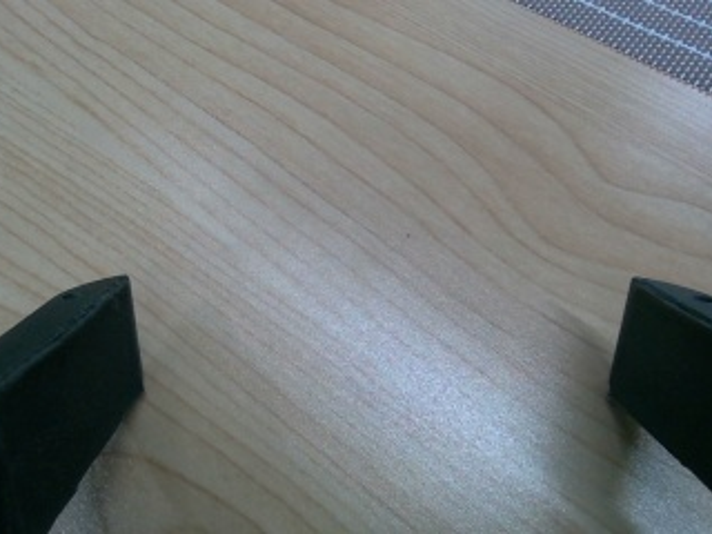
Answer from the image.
Between the spot at (285, 143) and the spot at (406, 23), which is further from where the shot was taken?
Answer:
The spot at (406, 23), I'd say.
Between the spot at (268, 408) and the spot at (192, 50), which is further from where the shot was taken?
Answer:
The spot at (192, 50), I'd say.
What's the camera depth reading for the spot at (165, 377)? Roughly is fine.
Answer:
Looks like 94mm.
From this vantage point, how far off is the spot at (261, 268)? Roughly is fine.
Answer:
Close to 106mm.
What is the distance between the camera and the spot at (503, 259)? Roughly is fine.
Answer:
I'd say 110mm.
The spot at (268, 408) is how far from the spot at (406, 23)? Roughly is fine.
Answer:
The distance is about 117mm.
distance the spot at (192, 50) and the spot at (165, 377)
Roughly is fine.
Answer:
Looks like 95mm.
